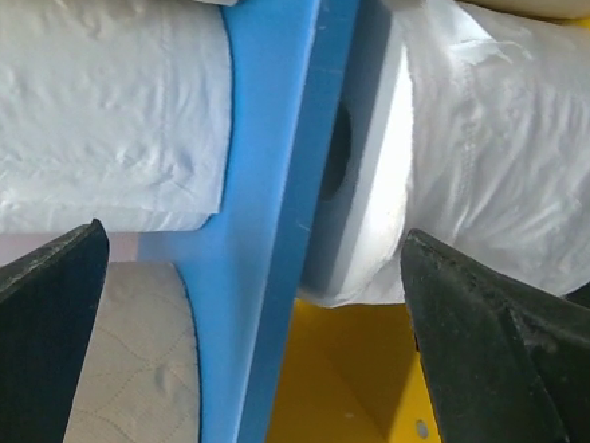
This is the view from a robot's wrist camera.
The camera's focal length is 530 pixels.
Which way the blue board seen at [291, 26] moves to reach the white roll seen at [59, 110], left or right in the image: left.
Toward the white roll, the blue board seen at [291, 26] must move in the image in this vertical direction: down.
